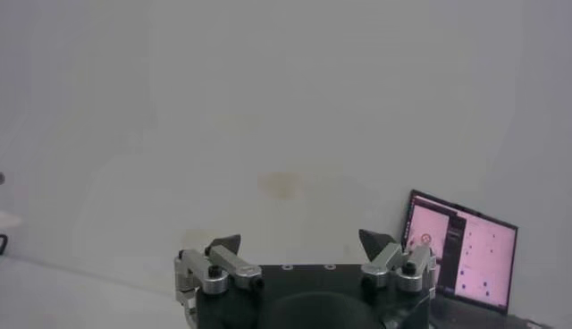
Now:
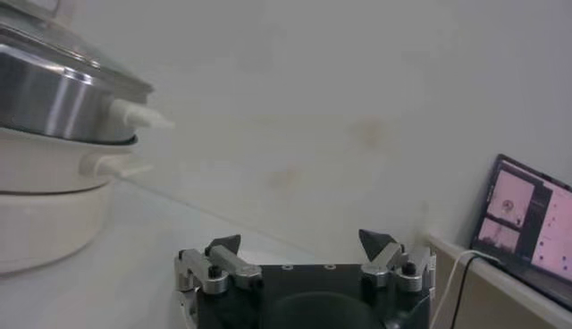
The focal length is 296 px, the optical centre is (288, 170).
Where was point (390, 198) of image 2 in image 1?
[309, 245]
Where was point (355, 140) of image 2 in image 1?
[266, 192]
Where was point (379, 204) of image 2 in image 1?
[298, 252]
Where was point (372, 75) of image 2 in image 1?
[276, 128]
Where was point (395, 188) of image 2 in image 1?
[313, 235]
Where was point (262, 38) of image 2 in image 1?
[160, 102]
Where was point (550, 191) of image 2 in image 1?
[464, 220]
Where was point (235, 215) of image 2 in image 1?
[147, 282]
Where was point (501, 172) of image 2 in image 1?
[416, 207]
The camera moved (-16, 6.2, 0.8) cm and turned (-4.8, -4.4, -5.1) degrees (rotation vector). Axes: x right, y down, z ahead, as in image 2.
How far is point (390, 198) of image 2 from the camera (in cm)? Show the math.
Match in image 1: (309, 245)
Lens distortion: small
With the camera's turn undone = (309, 245) rotated by (4.8, 4.4, 5.1) degrees = (326, 222)
Shift in x = 326 - 390 = -64 px
Pixels from centre = 326 - 288 = 38 px
Depth = (focal length * move right - pixels from centre * move ahead) / shift = (296 * (-16) - 38 * 0.8) / (-64) = (-4736 - 30.4) / (-64) = -4766.4 / (-64) = 74.5 cm
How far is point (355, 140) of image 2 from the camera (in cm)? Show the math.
Match in image 1: (266, 192)
Lens distortion: small
With the camera's turn undone = (266, 192) rotated by (4.8, 4.4, 5.1) degrees = (288, 166)
Shift in x = 288 - 355 = -67 px
Pixels from centre = 288 - 288 = 0 px
Depth = (focal length * move right - pixels from centre * move ahead) / shift = (296 * (-16) - 0 * 0.8) / (-67) = (-4736 - 0) / (-67) = -4736 / (-67) = 70.7 cm
